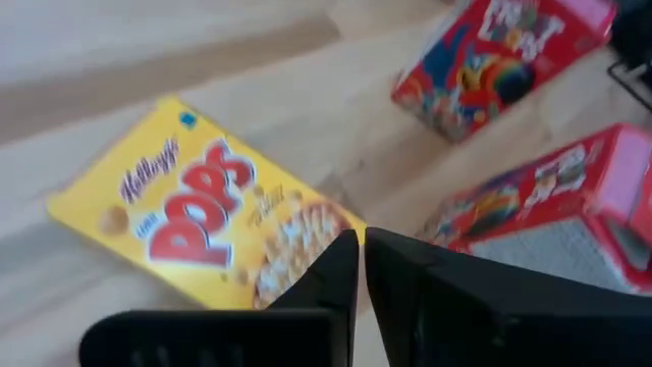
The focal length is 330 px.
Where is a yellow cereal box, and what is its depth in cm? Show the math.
Position in the image: (181, 200)
Edges: (165, 279), (251, 149)
Apparent size = √((251 − 165)² + (279 − 149)²) = 156 px
Actual size ≈ 7.0 cm
Depth = focal length × actual size / apparent size = 330 × 7.0 / 156 = 14.8 cm
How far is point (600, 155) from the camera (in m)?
0.15
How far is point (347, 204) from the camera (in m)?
0.23
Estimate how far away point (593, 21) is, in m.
0.19
